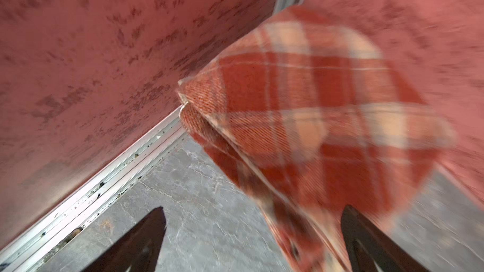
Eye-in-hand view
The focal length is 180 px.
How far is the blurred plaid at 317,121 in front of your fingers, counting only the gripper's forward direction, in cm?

8.4cm.

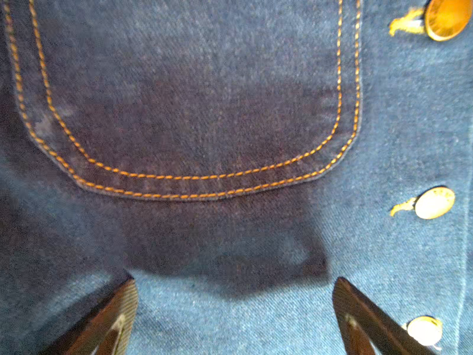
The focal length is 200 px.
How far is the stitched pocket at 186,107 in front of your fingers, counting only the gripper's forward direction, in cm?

2.4cm.

